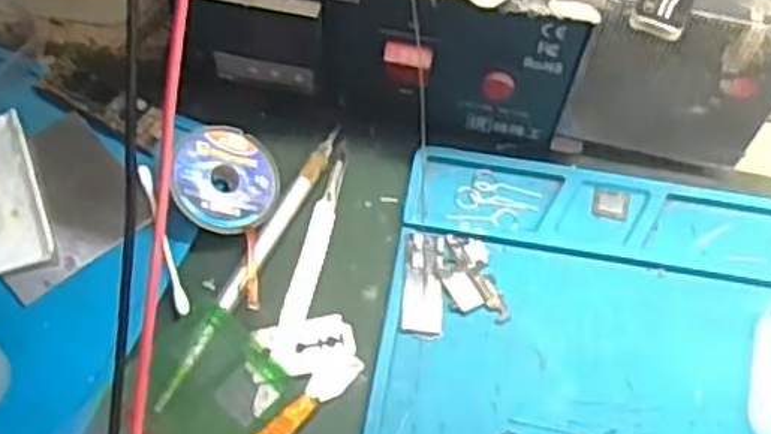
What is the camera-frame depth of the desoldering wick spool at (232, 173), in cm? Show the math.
Edge pixels: (222, 125), (222, 235)
Actual span across the view ~ 4.5 cm
Apparent span = 235 - 125 = 110 px
Focal length ~ 890 px
Distance = focal length * actual span / apparent span = 890 * 4.5 / 110 = 36.4 cm
